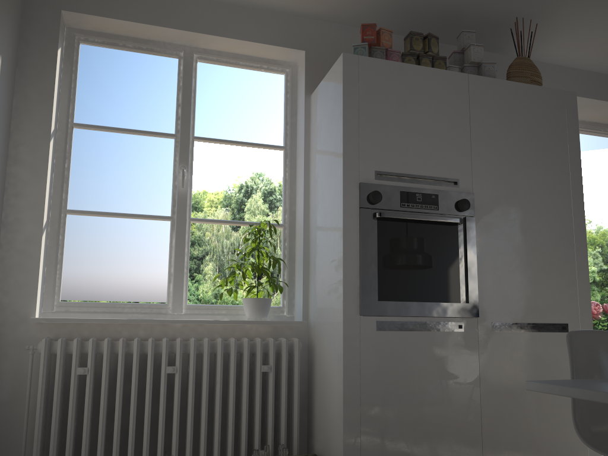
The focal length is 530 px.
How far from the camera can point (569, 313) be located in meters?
2.68

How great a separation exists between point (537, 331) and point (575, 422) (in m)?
0.98

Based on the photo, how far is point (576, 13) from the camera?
9.79 ft

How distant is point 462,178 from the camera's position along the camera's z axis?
260cm

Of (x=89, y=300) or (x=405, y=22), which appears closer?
(x=89, y=300)

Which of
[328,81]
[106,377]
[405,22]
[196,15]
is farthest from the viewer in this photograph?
[405,22]

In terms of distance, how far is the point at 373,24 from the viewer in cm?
264

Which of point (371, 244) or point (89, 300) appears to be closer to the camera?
point (371, 244)

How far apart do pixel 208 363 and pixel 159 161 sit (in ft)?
3.75

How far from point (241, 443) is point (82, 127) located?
1.81 meters

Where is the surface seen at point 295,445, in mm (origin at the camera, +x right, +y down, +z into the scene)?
(-39, 951, 2540)

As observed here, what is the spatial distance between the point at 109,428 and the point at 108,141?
4.80 ft

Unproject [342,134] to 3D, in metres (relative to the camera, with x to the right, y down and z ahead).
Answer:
(0.18, -0.53, 2.44)

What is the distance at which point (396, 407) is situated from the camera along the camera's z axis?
7.66 feet

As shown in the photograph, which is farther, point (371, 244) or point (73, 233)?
point (73, 233)

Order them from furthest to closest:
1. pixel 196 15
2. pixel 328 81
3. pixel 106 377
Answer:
pixel 196 15, pixel 328 81, pixel 106 377

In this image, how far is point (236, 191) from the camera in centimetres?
1219

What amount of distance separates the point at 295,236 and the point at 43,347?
1396 mm

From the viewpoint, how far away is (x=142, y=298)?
2.75 m

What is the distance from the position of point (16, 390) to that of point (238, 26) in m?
2.16

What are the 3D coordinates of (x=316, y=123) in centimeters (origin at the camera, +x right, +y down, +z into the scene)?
(7, -68, 285)

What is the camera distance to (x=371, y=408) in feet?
7.55

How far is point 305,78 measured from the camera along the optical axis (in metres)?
2.99
